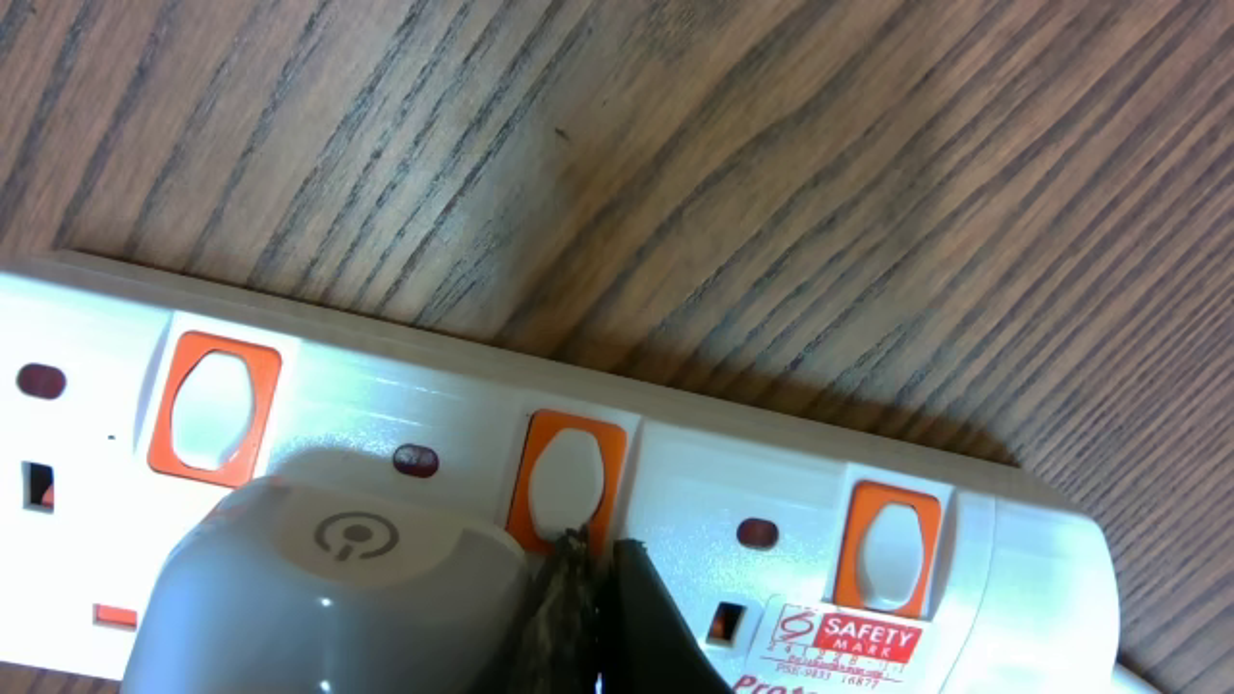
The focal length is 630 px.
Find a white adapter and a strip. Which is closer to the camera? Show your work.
White adapter: pixel (328, 577), depth ≈ 7.0 cm
Strip: pixel (770, 480), depth ≈ 10.1 cm
Depths: 7.0 < 10.1
Closer: white adapter
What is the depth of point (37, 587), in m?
0.098
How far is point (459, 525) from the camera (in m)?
0.086
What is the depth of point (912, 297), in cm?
11.4
